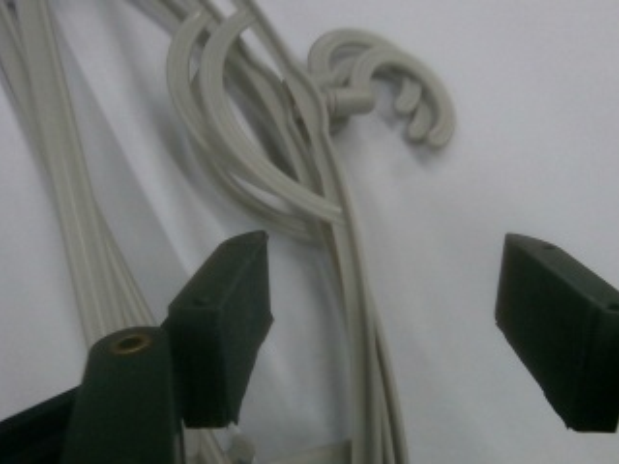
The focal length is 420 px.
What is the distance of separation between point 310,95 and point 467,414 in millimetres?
161

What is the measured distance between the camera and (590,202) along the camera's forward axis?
0.750 feet

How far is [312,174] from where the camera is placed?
196 mm

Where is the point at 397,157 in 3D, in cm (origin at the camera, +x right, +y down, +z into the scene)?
(4.8, -4.0, 22.4)

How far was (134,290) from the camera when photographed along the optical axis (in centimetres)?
17.7

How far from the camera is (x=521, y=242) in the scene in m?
0.091

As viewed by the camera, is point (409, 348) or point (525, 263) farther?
point (409, 348)

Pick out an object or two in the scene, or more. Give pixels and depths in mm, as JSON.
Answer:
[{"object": "hooks", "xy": [407, 62], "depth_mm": 239}]

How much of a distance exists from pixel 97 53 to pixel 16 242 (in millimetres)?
106

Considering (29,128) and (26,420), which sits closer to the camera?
(26,420)

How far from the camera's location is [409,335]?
18.8 cm

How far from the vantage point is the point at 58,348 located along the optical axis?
0.171m

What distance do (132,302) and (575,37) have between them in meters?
0.325

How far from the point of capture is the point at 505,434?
176 millimetres

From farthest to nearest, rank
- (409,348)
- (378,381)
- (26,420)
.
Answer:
(409,348) → (378,381) → (26,420)

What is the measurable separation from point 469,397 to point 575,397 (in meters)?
0.122

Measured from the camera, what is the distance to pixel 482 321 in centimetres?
19.5

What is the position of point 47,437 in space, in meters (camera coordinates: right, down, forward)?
(-0.041, 0.032, 0.069)
